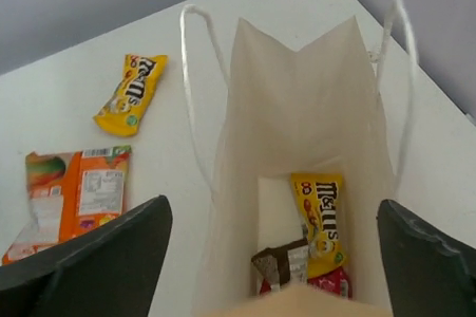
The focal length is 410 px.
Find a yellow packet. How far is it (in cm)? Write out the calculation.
Location: (118, 118)
Endpoints: (111, 133), (145, 57)
Size in the image = sqrt((145 - 111)**2 + (133 - 57)**2) = 83 px
Real size ~ 12.3 cm
Depth = focal length * real size / size in the image = 410 * 12.3 / 83 = 60.8 cm
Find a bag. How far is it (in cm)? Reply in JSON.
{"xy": [318, 87], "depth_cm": 34.3}
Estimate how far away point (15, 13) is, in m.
0.621
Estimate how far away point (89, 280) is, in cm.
9.1
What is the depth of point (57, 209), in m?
0.488
